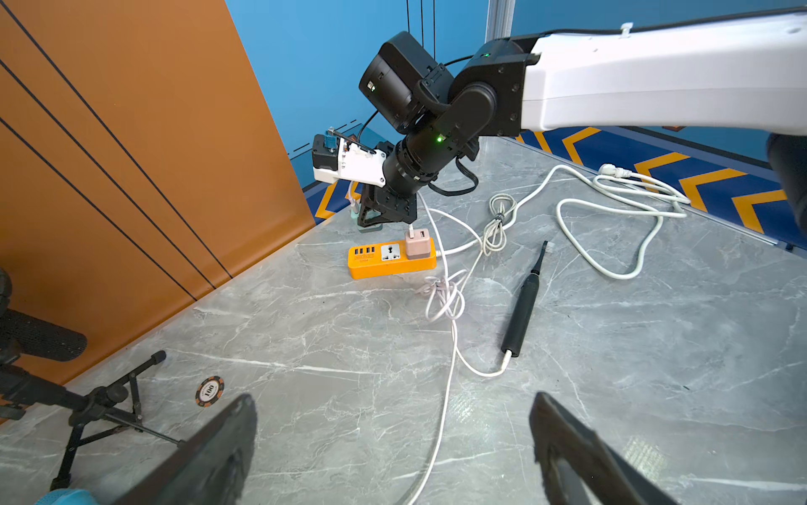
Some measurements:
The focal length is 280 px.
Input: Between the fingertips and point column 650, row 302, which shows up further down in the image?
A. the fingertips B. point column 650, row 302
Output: A.
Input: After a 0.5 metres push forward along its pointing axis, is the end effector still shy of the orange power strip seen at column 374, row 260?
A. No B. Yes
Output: A.
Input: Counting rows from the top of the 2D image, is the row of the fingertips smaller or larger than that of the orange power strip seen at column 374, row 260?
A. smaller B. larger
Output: B.
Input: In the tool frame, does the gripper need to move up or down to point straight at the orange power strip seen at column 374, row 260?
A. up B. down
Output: B.
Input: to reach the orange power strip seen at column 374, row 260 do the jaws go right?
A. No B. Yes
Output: A.
